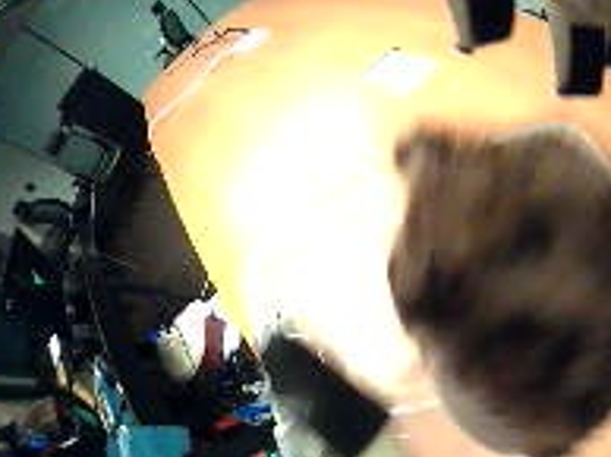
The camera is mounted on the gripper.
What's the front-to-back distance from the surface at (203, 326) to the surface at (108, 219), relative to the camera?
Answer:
About 1764 mm
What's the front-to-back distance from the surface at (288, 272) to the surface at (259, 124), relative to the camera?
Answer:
About 360 mm
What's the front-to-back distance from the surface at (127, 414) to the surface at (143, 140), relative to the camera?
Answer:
About 2473 mm
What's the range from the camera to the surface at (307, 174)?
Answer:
About 522 mm
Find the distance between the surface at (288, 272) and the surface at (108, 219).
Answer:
About 3744 mm
